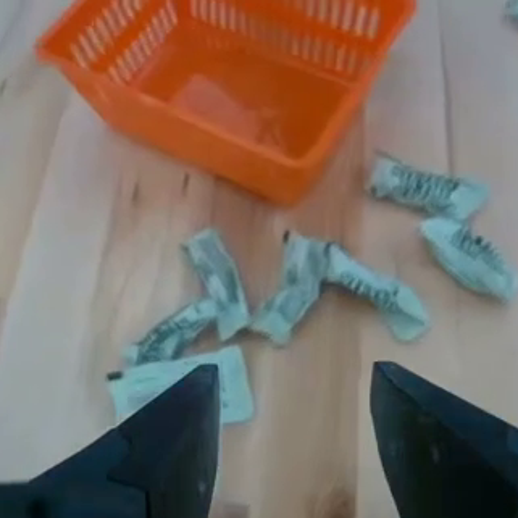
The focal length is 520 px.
- I'm trying to aim at the bin @ <218, 81> — tell me the sideways and up/down shift.
Options: 3 centimeters left, 7 centimeters down | 3 centimeters left, 7 centimeters up | 3 centimeters right, 7 centimeters down | 3 centimeters right, 7 centimeters up
- 3 centimeters left, 7 centimeters up
